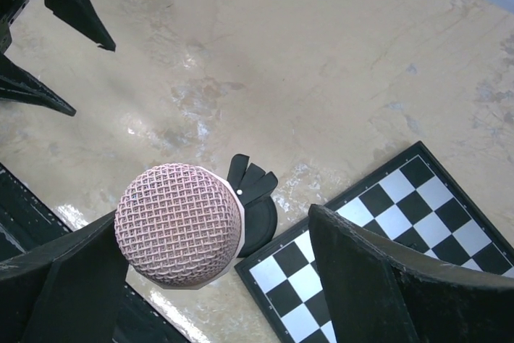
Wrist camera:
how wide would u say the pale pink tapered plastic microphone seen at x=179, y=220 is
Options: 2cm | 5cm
5cm
